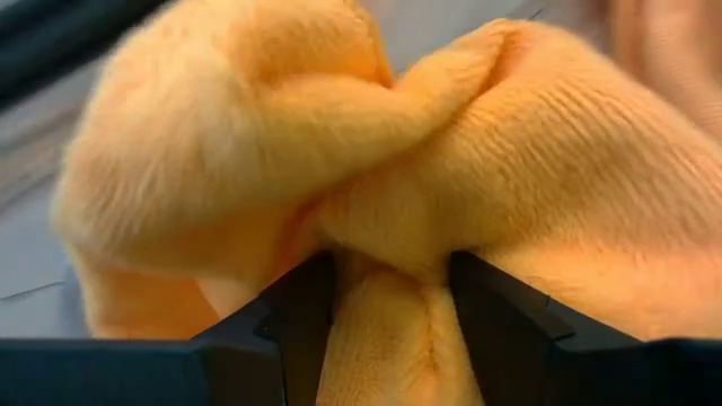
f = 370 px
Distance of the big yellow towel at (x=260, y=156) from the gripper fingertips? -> 52 mm
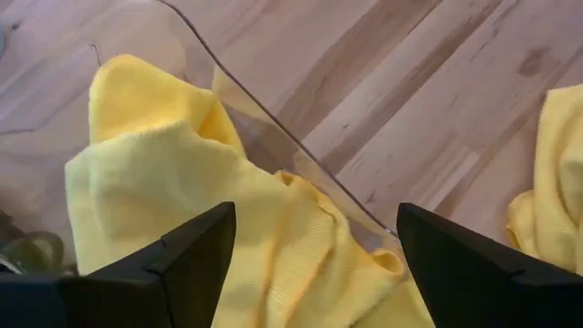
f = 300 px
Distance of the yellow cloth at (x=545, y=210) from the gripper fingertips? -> 262 mm
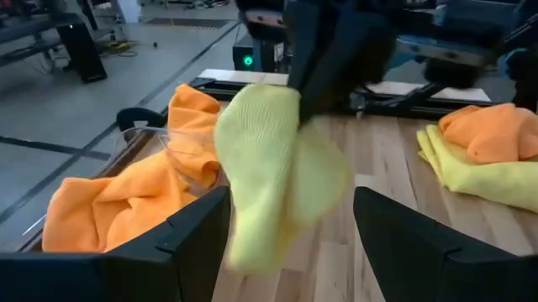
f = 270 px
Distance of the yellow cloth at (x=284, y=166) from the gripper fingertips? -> 31 mm
